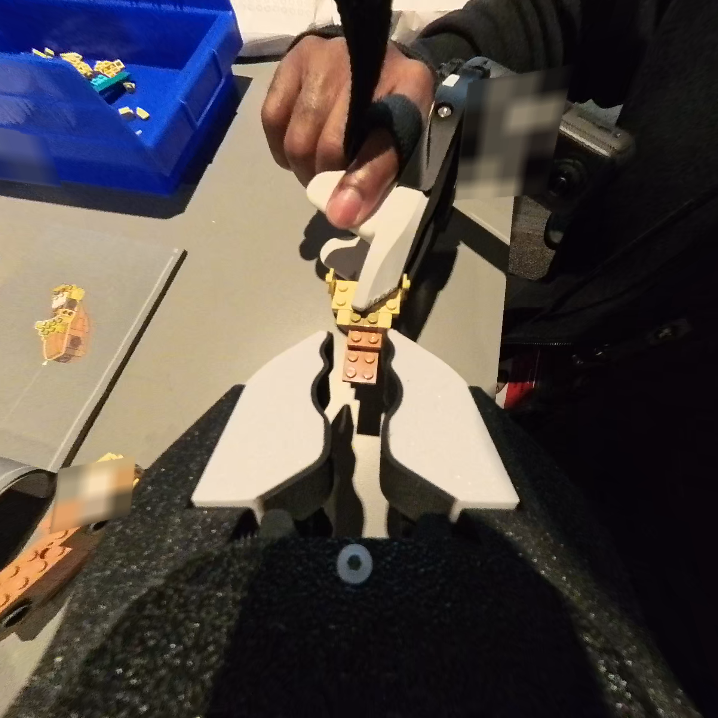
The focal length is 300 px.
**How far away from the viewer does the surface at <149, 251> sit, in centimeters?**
25.4 centimeters

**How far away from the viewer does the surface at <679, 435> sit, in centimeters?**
14.8 centimeters

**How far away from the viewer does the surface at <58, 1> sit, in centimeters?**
31.2 centimeters

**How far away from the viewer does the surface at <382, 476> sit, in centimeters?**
7.5 centimeters

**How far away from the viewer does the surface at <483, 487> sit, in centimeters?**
6.5 centimeters

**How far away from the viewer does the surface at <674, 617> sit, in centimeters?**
14.9 centimeters

